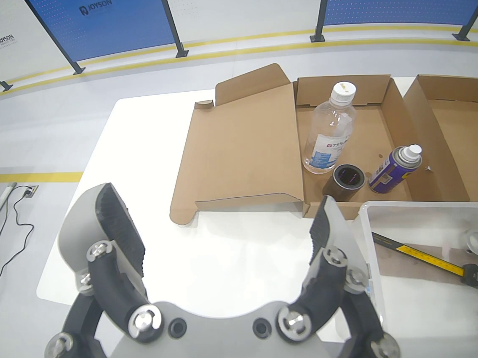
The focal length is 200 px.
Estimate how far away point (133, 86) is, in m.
2.13
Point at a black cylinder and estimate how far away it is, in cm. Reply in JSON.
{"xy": [347, 180], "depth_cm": 34.3}
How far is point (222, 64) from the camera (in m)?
2.06
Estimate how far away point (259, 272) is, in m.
0.35
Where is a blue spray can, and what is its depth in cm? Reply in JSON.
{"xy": [393, 167], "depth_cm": 31.2}
